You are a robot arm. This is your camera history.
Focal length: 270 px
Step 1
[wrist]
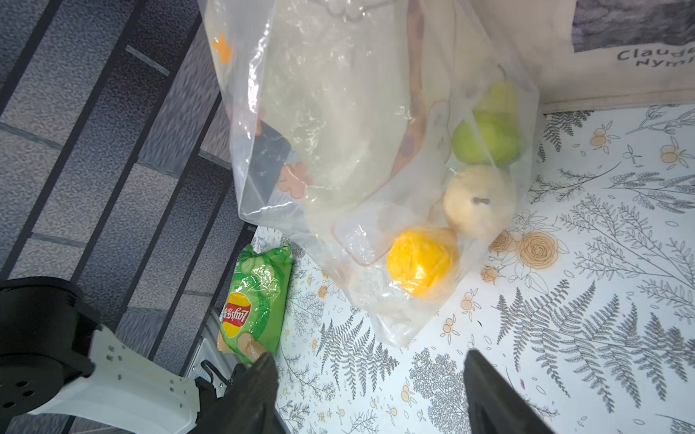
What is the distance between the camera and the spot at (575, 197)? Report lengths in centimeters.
27.6 cm
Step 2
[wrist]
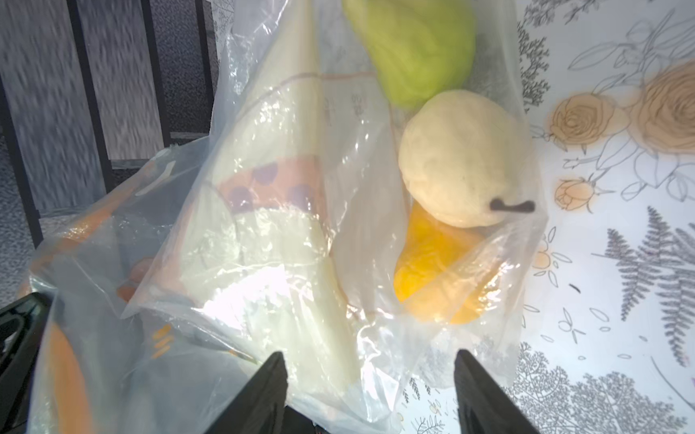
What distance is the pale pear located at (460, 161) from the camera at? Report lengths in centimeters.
12.7 cm
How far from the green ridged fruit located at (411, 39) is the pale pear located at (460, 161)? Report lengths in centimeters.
7.2 cm
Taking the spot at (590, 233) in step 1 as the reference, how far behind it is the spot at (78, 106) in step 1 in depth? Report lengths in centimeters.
25.2 cm
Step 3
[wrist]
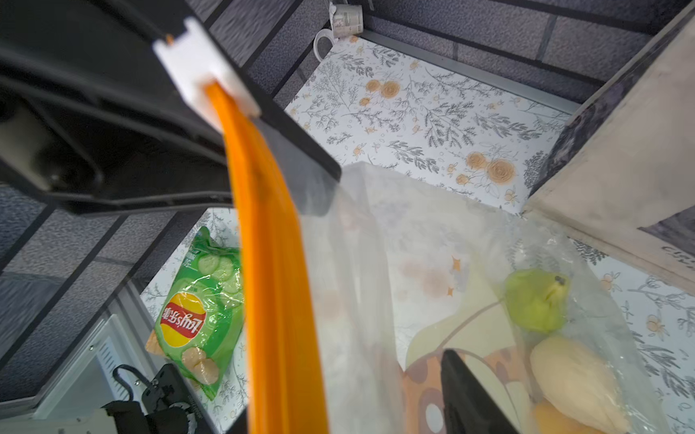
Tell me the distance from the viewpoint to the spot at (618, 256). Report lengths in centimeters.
32.7 cm
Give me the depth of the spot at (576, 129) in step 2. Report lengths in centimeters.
14.6 cm
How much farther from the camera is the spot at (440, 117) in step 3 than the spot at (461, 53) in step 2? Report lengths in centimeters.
32.3 cm
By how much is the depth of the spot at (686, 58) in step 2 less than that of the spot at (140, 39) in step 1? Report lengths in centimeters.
42.8 cm
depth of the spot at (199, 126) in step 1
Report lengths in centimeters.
63.1 cm
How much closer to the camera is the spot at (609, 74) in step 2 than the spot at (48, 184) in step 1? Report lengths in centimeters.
37.8 cm
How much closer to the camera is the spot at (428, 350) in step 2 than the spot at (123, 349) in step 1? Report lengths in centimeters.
8.3 cm
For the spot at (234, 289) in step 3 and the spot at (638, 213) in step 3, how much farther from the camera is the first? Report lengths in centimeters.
19.5 cm
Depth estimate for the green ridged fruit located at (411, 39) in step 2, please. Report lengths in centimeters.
14.6 cm
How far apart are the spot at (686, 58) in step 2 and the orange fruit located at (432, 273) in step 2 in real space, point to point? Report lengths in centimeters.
15.1 cm
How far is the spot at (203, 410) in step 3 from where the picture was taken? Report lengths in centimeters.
46.0 cm
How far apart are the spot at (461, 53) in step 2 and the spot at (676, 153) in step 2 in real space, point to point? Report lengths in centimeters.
11.5 cm
